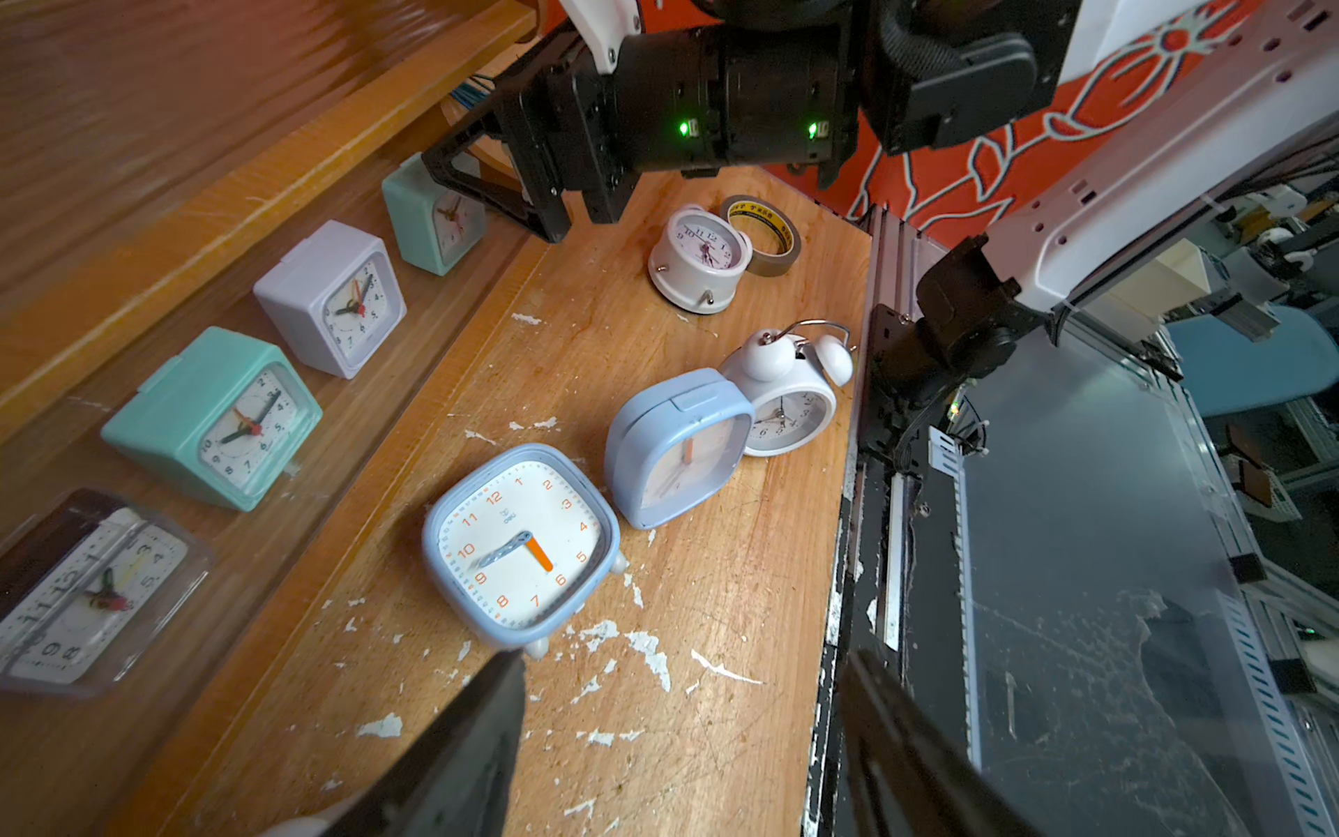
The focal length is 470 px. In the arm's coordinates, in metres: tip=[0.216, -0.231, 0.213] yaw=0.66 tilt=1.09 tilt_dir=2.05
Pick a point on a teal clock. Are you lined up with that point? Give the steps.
Teal clock: at (216, 423)
Going straight down, the gripper lands at: (556, 716)
Offset right in the image ≈ -0.165 m
Offset up in the image ≈ 0.094 m
Image right, in the arm's axes = (cos(yaw), sin(yaw)) = (cos(0.66), sin(0.66)) = (0.790, 0.613)
Image up, in the arm's axes = (-sin(yaw), cos(yaw)) = (-0.613, 0.790)
Move = offset right × image right + offset up × image up = -0.165 × (0.790, 0.613) + 0.094 × (-0.613, 0.790) = (-0.188, -0.027) m
Target = tip + move = (0.216, -0.231) + (-0.188, -0.027) = (0.028, -0.258) m
Distance to move = √((-0.188)² + (-0.027)²) = 0.190 m
Lined up (within 0.02 m)? 0.190 ≥ 0.02, so no
